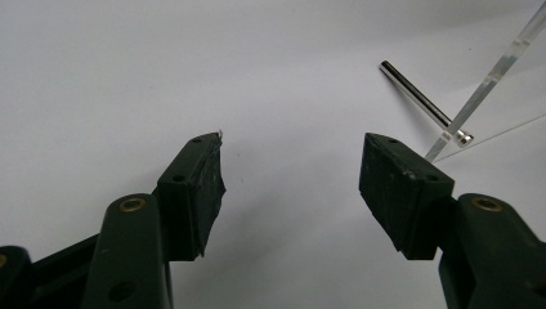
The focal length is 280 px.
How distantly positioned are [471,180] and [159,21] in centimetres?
20.5

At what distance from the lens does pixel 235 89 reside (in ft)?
0.510

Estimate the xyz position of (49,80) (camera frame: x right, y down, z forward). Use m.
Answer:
(-0.113, -0.038, 0.140)

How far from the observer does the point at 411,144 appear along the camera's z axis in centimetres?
15.6

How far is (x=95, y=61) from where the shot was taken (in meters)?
0.150

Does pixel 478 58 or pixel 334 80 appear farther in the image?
pixel 478 58

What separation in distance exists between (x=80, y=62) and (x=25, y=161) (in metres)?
0.060

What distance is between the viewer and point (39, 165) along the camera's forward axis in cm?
12.1

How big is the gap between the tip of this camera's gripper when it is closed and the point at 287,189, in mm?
26

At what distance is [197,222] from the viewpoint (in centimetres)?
7.7

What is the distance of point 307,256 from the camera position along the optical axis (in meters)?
0.120

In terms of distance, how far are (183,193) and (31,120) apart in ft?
0.355

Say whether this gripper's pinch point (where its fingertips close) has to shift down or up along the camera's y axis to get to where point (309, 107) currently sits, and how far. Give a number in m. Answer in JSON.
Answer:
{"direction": "up", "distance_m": 0.028}

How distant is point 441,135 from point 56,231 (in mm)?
195

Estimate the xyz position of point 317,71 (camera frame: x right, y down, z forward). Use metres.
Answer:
(0.027, -0.051, 0.171)

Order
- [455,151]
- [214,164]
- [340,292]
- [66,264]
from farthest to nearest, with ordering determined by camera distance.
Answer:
[455,151]
[340,292]
[214,164]
[66,264]

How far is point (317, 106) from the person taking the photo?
0.520 ft

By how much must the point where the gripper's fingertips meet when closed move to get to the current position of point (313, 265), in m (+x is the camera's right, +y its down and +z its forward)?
(0.007, 0.045, 0.007)

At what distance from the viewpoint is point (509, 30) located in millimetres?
222

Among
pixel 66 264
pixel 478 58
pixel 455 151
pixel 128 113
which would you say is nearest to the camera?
pixel 66 264

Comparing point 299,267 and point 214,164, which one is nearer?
point 214,164

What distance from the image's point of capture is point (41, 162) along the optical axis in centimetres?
12.1

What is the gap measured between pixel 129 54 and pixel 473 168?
203mm

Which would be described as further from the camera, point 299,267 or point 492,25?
point 492,25

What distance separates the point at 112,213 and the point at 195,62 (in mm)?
114

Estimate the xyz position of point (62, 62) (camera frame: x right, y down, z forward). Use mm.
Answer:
(-112, -49, 147)

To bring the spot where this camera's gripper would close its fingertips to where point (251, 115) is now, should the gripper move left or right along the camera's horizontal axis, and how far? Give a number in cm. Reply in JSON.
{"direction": "left", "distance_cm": 2.1}
